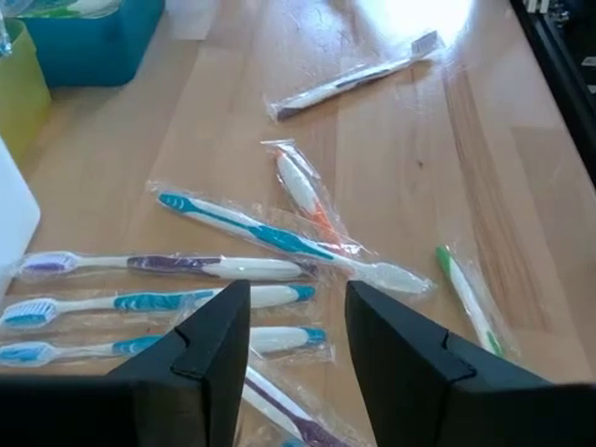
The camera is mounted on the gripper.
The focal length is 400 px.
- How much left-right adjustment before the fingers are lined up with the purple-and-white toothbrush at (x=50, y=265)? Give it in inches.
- Just about 5.6 in left.
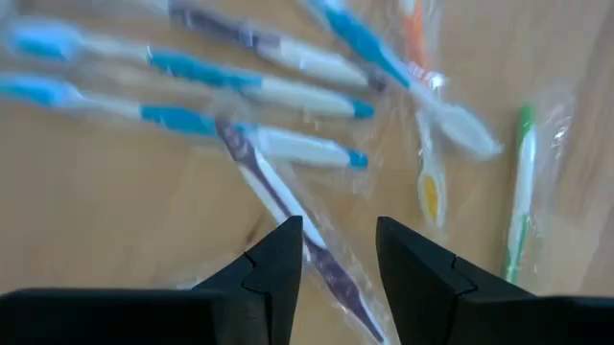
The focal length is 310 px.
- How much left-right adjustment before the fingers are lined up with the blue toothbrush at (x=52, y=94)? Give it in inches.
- Just about 5.3 in left.
